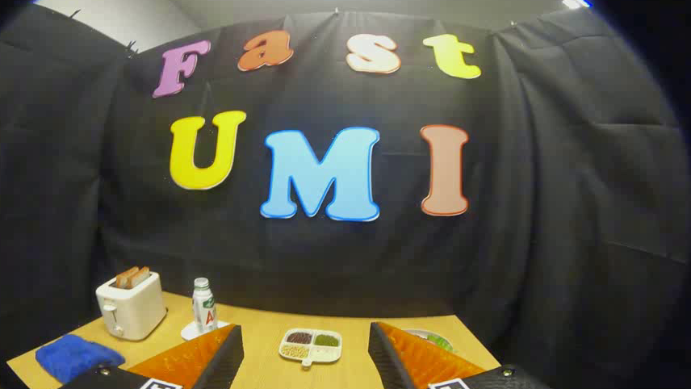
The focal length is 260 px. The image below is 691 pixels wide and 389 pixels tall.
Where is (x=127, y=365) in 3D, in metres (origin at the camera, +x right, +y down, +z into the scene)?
(-0.492, 0.444, 0.321)

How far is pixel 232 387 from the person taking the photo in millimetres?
363

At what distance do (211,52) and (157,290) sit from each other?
1050mm

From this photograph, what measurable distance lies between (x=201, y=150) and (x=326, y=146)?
440 mm

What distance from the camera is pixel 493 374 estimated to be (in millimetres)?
62

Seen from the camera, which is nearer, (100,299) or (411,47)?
(100,299)

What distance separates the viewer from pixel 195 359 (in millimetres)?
78

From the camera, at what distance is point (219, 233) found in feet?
2.657

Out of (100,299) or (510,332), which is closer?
(100,299)

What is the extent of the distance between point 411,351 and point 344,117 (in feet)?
2.592

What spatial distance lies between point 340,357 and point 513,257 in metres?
0.666

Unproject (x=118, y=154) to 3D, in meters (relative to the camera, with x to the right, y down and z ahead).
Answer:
(-0.975, -0.246, 0.838)

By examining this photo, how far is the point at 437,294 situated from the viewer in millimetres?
780

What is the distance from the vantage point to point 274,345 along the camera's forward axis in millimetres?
581

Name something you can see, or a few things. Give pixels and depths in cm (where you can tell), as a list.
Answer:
- small bottle [203, 305]: 54.9 cm
- blue cloth [73, 355]
- green-trimmed dish [433, 339]
- cream toaster [130, 304]: 45.6 cm

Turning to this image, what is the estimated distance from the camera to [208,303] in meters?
0.560

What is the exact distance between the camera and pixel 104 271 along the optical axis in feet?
2.676
